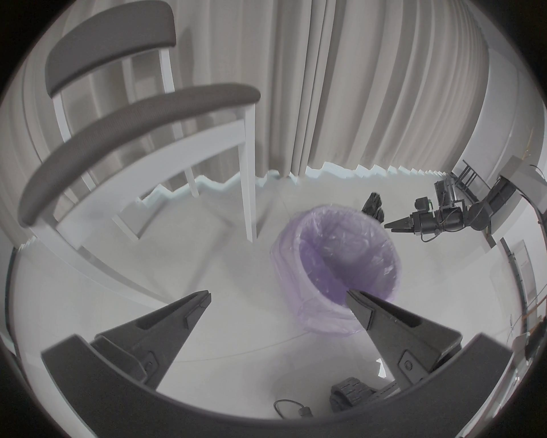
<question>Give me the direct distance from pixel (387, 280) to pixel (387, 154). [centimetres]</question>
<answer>approx. 110.0cm</answer>
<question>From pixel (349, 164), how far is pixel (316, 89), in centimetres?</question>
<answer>approx. 53.5cm</answer>
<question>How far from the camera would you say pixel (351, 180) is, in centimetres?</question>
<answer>approx. 85.6cm</answer>
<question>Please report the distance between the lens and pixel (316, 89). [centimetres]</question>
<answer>approx. 44.9cm</answer>
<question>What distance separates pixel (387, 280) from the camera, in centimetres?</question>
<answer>approx. 23.0cm</answer>
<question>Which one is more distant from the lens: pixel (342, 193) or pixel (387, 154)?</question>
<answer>pixel (387, 154)</answer>
